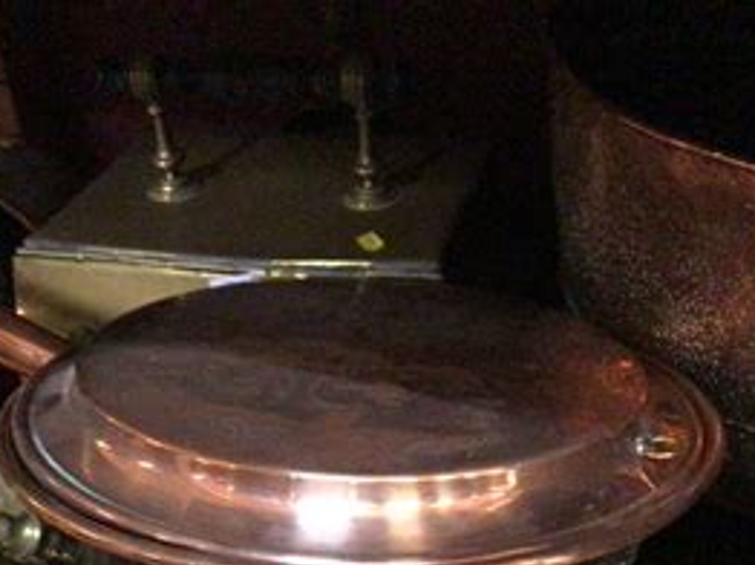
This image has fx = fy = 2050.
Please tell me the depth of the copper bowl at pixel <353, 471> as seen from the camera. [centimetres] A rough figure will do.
81 centimetres, roughly.

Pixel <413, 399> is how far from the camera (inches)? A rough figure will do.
It's roughly 33 inches from the lens.

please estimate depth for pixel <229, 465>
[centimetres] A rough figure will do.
I'd say 81 centimetres.

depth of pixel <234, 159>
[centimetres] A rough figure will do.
Pixel <234, 159> sits about 119 centimetres away.

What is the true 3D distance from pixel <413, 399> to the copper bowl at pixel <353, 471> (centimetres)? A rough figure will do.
Around 6 centimetres.

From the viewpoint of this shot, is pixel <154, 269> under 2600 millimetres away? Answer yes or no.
yes

